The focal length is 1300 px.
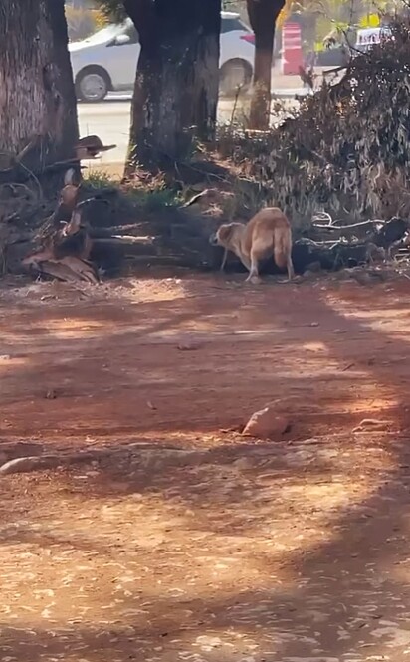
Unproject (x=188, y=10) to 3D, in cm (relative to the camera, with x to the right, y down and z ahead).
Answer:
(-19, -366, 1483)

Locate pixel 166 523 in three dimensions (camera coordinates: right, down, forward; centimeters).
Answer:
(-15, 73, 493)

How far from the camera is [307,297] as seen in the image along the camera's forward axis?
1059cm

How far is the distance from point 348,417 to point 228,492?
60.4 inches

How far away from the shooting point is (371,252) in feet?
39.0

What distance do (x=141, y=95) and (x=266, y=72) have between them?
9.92 feet

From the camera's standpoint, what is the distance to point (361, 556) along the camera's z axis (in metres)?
4.50

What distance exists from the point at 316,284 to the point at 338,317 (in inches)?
55.4

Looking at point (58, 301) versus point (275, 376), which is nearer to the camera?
point (275, 376)

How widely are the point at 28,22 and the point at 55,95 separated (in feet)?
2.53

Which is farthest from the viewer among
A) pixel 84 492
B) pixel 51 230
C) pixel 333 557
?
pixel 51 230

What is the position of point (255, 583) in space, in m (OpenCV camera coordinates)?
(0.16, 0.83, 4.24)

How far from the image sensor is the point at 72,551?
4617 mm

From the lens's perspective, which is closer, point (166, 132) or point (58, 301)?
point (58, 301)

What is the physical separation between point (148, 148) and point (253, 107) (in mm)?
1746

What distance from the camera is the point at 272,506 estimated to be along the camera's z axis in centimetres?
511

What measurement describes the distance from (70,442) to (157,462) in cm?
76

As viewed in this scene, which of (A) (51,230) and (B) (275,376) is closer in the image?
(B) (275,376)

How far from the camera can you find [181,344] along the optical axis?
28.6 feet

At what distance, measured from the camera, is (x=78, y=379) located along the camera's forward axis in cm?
771

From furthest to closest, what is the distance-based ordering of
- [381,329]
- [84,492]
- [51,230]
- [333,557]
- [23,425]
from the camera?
[51,230] → [381,329] → [23,425] → [84,492] → [333,557]

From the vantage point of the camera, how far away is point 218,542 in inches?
184

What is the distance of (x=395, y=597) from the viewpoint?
4094 millimetres
